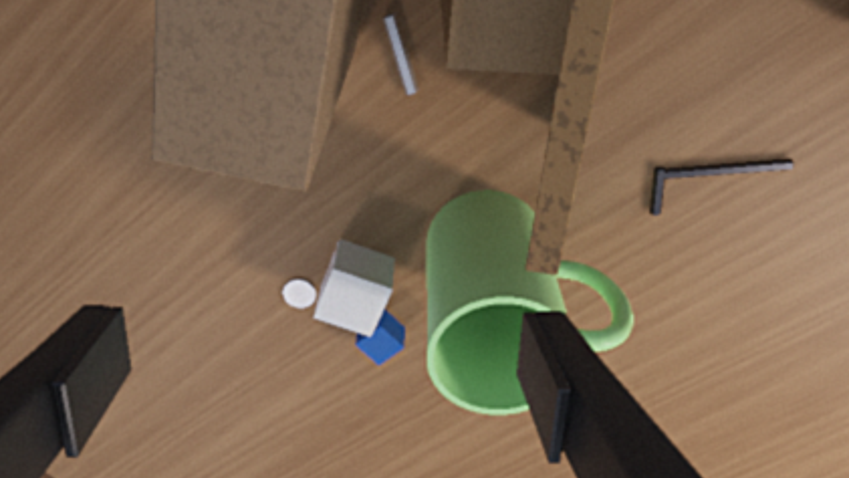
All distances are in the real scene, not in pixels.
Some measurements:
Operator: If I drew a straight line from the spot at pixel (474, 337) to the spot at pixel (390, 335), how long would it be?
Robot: 2.5 inches
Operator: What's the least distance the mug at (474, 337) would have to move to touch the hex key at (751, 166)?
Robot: 1.8 inches
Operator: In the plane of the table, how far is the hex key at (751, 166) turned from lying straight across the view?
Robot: 4°
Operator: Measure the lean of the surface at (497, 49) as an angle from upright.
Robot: 90°
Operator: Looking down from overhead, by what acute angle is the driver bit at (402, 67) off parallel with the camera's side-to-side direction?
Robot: 74°
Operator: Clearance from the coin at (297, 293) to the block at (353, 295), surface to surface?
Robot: 0.2 inches
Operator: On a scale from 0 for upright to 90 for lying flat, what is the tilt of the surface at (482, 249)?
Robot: 0°
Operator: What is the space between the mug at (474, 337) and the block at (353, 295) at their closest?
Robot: 0.8 inches
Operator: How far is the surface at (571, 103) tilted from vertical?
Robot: 77°
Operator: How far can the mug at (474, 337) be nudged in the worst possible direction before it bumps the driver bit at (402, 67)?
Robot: 2.6 inches
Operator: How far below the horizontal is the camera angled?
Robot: 62°
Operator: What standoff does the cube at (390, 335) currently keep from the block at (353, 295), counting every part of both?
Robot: 0.2 inches
